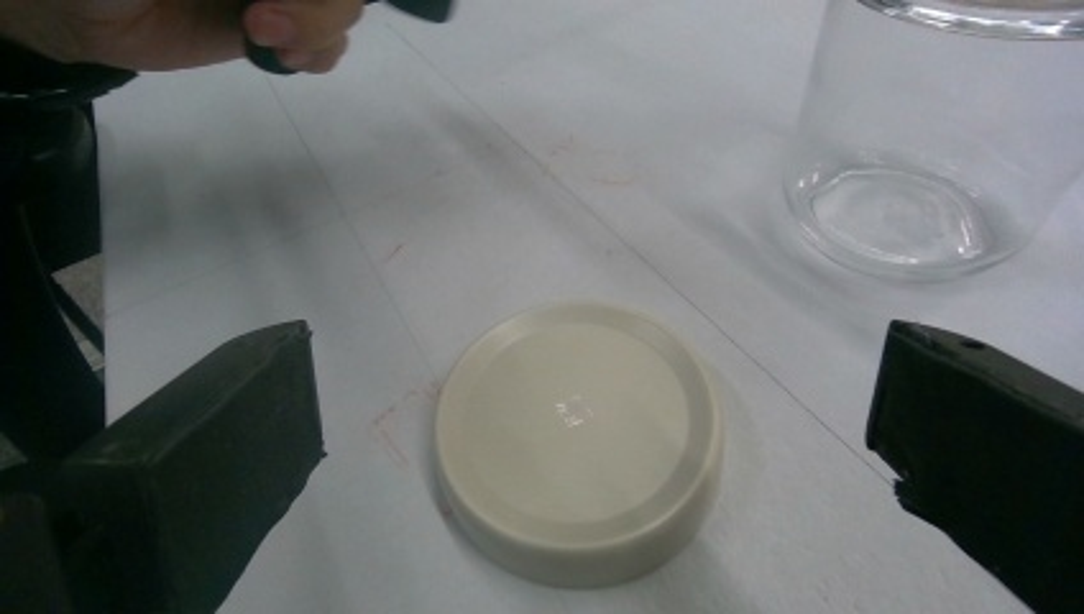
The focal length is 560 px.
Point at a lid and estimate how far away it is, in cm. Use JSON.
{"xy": [576, 433], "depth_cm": 15.5}
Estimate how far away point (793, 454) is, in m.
0.16
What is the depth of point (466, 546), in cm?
15.6
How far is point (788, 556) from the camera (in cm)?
14.5
